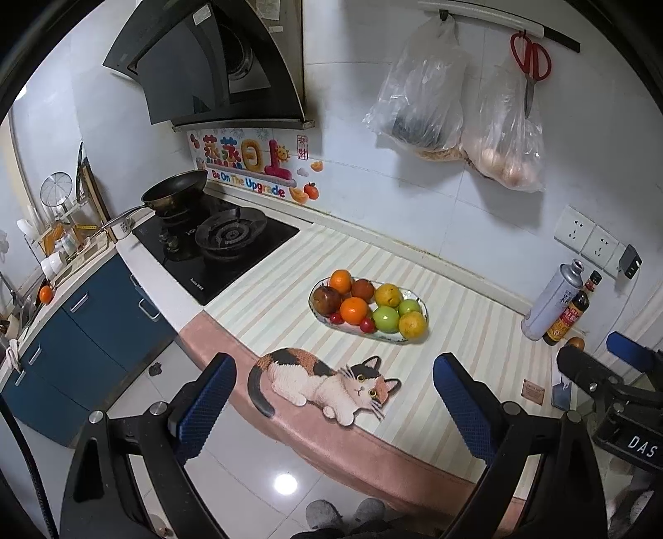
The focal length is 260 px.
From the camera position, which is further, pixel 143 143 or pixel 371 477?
pixel 143 143

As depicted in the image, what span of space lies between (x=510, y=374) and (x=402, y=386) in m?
0.280

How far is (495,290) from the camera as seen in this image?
1.997 feet

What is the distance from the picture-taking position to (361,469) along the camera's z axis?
35.6cm

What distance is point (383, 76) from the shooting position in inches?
17.19

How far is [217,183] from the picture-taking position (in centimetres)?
107.6

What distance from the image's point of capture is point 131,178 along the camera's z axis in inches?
33.79

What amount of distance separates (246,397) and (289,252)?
1.455 ft

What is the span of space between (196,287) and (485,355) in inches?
30.66

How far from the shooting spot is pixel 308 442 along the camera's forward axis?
39.4 centimetres

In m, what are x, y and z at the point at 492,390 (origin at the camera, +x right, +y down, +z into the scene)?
(0.351, 0.240, 0.445)

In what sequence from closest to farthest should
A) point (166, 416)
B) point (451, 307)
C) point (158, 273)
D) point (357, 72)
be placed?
point (166, 416) → point (357, 72) → point (451, 307) → point (158, 273)

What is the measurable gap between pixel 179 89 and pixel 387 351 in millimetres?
940

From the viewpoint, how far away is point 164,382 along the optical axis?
118.2 centimetres

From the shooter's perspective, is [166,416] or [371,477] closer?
[166,416]

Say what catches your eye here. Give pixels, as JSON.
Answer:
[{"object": "frame-center fruit plate", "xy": [421, 305]}]

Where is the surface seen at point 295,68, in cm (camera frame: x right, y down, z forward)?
(-9.9, -55.9, 48.8)

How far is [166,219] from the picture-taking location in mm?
888
